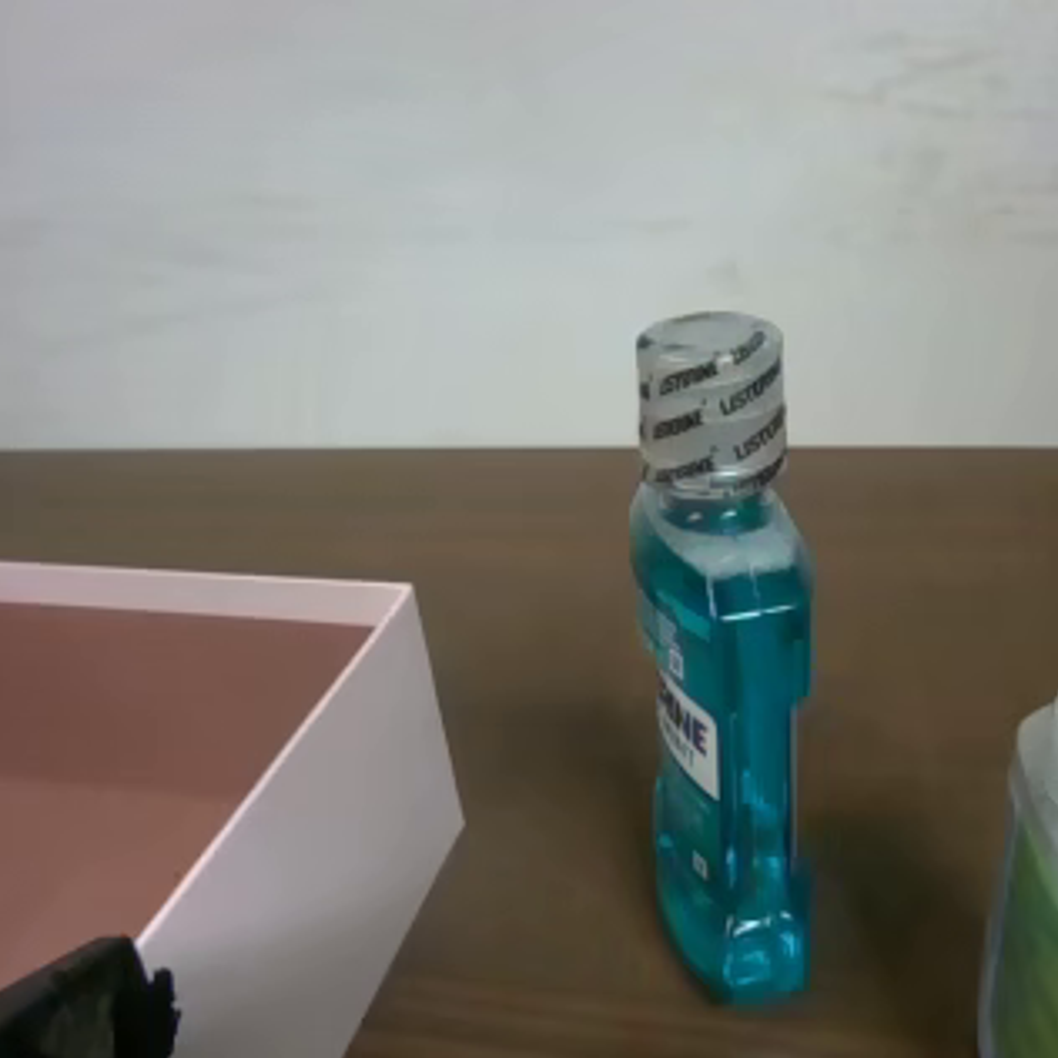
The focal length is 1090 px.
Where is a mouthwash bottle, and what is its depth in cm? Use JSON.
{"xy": [718, 540], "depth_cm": 23.1}
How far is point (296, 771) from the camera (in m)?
0.255
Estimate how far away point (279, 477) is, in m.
0.637
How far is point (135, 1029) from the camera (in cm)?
9.1
